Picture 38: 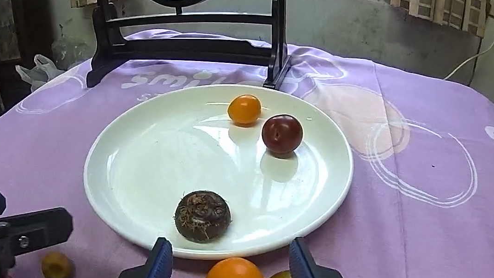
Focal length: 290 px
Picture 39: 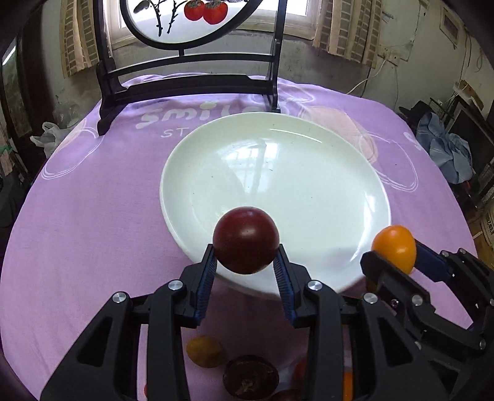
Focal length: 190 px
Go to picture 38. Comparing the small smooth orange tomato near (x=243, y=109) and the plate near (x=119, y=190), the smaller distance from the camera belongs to the plate.
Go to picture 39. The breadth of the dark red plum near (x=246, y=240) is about 0.038 m.
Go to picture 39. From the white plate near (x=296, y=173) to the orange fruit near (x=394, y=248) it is 0.160 m.
